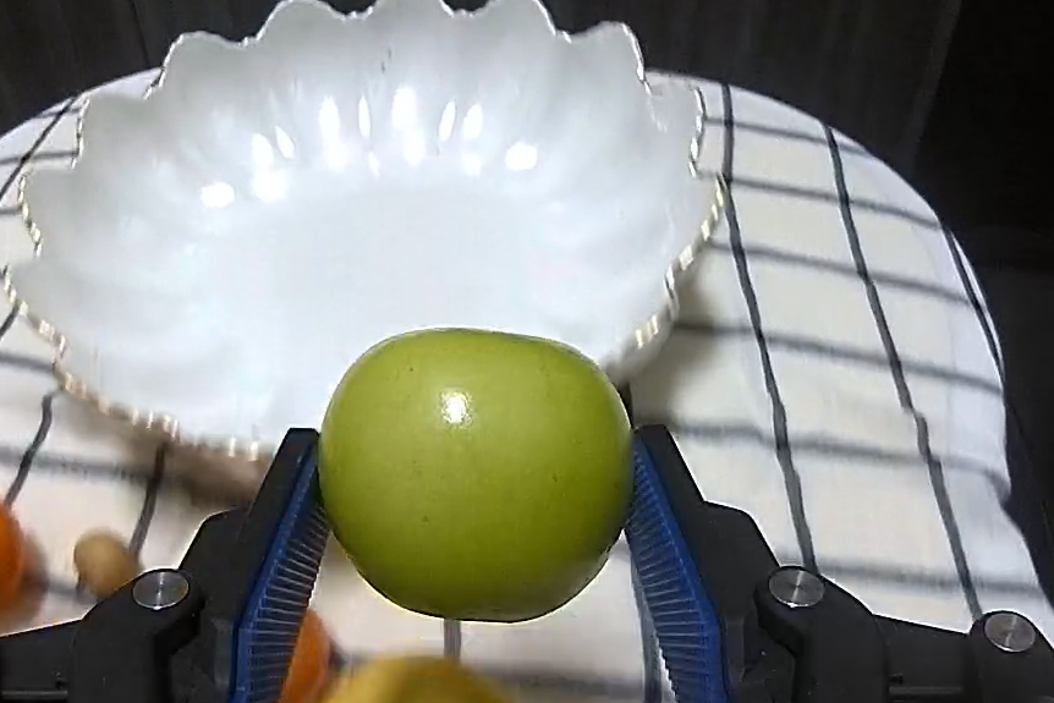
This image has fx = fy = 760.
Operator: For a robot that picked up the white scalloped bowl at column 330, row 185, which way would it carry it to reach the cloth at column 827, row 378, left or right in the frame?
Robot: right
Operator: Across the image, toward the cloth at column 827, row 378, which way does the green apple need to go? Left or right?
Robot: right
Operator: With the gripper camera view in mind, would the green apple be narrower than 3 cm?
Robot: No.
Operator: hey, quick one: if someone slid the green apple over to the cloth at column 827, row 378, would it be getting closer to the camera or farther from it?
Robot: farther
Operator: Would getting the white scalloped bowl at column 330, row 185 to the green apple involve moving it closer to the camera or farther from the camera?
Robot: closer
